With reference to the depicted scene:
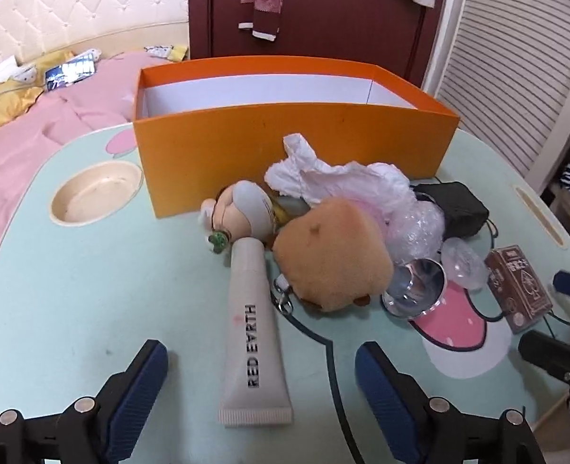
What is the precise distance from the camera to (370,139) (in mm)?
199

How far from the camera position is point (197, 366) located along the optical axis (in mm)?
120

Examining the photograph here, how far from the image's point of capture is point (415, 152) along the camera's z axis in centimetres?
22.5

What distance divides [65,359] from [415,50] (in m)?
1.11

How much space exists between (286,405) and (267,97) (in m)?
0.25

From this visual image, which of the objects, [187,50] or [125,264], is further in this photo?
[187,50]

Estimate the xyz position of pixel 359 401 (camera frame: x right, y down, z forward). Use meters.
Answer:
(0.037, 0.077, 0.117)

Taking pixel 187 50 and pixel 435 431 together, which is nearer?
pixel 435 431

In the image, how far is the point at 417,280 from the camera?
0.487 feet

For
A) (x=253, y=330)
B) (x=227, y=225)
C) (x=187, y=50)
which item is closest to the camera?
(x=253, y=330)

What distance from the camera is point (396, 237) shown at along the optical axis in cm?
15.8

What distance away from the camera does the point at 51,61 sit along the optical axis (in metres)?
0.60

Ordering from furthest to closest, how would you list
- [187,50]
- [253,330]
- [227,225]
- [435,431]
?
[187,50], [227,225], [253,330], [435,431]

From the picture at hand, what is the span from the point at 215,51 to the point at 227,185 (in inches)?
34.10

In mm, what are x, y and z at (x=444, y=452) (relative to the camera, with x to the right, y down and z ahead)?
(42, 53, 50)

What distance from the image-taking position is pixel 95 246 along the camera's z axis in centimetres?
16.0

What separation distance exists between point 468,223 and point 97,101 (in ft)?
2.00

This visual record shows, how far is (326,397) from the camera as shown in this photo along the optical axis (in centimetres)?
11.8

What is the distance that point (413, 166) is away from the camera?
9.35 inches

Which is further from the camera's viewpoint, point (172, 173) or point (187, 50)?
point (187, 50)

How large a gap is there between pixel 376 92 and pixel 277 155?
0.20 m

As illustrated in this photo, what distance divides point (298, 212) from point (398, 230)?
0.201 ft

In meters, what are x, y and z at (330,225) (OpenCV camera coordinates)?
(0.022, -0.003, 0.138)
